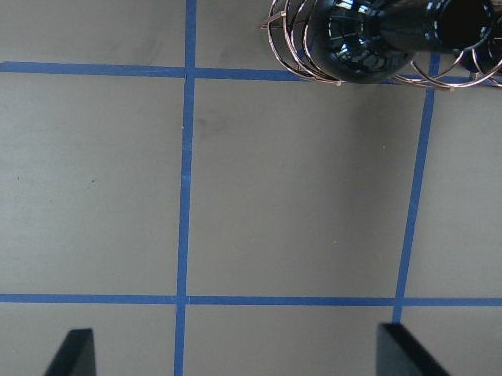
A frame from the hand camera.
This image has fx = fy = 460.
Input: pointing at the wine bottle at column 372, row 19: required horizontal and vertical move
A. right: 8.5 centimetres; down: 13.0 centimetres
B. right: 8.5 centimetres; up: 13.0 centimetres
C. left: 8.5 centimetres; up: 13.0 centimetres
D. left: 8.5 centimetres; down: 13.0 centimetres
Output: B.
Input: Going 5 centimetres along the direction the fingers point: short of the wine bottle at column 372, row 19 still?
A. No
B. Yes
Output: B.
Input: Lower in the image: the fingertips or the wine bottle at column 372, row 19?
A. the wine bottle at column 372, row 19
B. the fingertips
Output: B.
